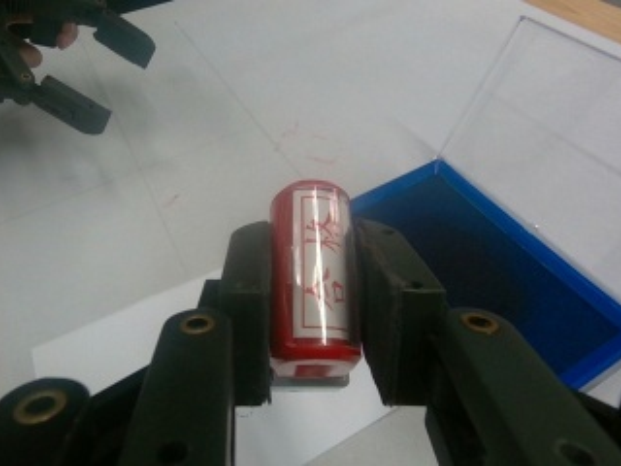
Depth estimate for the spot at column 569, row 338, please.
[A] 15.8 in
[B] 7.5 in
[B] 7.5 in
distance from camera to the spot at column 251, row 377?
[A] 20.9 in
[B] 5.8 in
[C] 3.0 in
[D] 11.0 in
[C] 3.0 in
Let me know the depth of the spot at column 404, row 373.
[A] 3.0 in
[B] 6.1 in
[A] 3.0 in
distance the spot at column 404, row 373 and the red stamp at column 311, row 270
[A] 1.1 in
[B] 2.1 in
[A] 1.1 in
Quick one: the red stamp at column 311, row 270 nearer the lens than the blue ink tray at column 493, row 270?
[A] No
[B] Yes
[B] Yes
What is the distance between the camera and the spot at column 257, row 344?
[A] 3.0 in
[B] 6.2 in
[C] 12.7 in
[A] 3.0 in
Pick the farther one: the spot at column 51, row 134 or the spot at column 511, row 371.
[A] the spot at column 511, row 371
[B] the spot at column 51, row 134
[B] the spot at column 51, row 134
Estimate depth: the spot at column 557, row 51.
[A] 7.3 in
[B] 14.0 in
[B] 14.0 in
